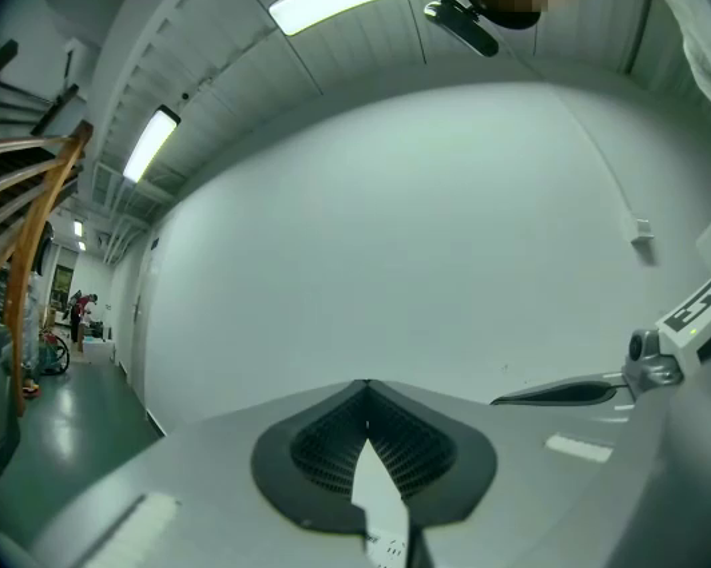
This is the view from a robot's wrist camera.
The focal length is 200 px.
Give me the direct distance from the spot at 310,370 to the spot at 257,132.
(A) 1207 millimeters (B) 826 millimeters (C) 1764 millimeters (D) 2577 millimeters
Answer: C
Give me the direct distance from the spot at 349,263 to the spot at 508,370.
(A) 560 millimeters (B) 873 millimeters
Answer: A
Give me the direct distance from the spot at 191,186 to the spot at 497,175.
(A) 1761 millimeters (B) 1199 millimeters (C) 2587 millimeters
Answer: C
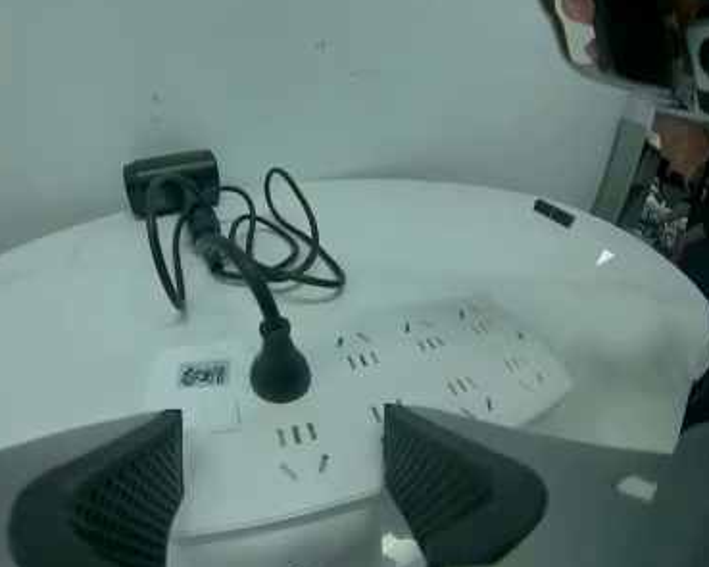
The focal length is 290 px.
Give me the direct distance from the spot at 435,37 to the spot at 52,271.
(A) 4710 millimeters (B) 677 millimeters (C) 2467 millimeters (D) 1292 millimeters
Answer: B
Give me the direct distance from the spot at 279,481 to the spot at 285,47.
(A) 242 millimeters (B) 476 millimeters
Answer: B
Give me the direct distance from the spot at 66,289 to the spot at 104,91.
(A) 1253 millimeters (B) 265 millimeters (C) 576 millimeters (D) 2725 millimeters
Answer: B
